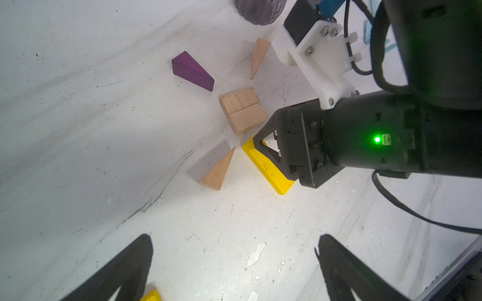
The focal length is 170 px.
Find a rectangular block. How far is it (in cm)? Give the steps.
Pixel: (251, 116)
Edges: (230, 125), (264, 110)
Span in the image = sqrt((264 - 230)^2 + (125 - 110)^2) = 37 px
Real span ≈ 6.0 cm
Depth = focal length * real span / span in the image = 170 * 6.0 / 37 = 27.6 cm
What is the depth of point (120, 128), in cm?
21.7
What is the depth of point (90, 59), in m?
0.228
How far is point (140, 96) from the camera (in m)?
0.234
